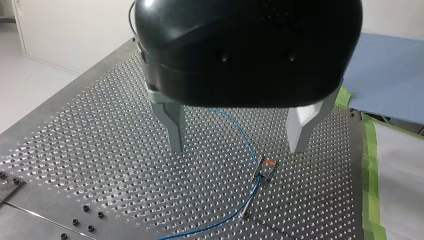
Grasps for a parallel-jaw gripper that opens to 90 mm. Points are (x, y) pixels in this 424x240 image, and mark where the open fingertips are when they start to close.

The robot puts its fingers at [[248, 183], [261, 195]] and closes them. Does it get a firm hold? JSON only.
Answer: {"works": true}

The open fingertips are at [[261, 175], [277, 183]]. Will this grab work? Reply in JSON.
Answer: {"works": false, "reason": "misses"}

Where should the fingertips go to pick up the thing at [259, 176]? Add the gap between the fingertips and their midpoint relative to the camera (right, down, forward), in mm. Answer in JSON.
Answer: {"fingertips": [[247, 177], [264, 185]], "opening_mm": 40, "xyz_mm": [91, 117, 681]}

